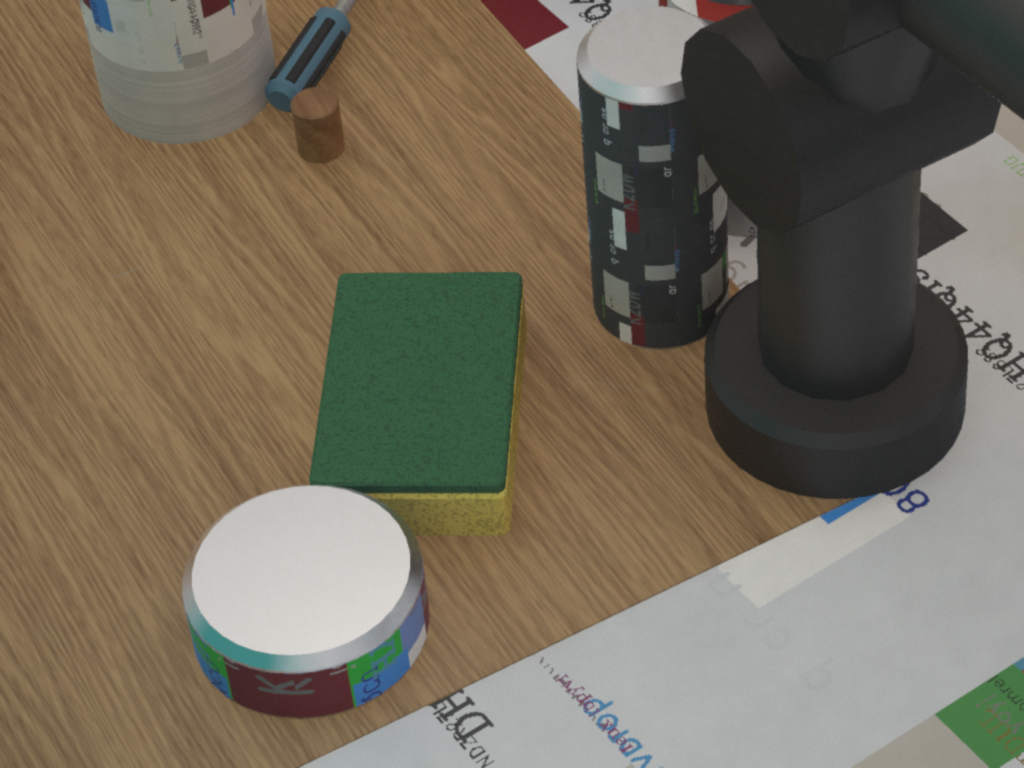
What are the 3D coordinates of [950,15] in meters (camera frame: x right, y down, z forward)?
(0.131, -0.110, 0.887)

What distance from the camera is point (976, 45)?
2.901 ft

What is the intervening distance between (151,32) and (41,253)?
101 mm

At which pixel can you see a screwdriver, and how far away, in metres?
(310, 54), 1.261 metres

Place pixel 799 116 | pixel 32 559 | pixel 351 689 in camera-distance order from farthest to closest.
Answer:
pixel 32 559 → pixel 351 689 → pixel 799 116

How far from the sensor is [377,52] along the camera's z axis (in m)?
1.285

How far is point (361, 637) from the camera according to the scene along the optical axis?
101.9cm

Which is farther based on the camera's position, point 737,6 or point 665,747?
point 737,6

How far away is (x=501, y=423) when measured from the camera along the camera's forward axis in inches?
42.86

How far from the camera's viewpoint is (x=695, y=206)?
3.595ft

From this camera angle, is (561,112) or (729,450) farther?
(561,112)

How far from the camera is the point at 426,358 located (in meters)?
1.114

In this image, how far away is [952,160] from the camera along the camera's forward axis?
47.83 inches

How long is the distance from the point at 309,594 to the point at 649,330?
18.7cm

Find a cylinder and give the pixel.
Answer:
[318,125]

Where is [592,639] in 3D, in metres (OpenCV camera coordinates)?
(0.029, 0.091, 1.057)

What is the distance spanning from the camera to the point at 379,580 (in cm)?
103.5

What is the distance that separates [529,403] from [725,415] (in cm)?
8.5

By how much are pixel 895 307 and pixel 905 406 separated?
0.133ft
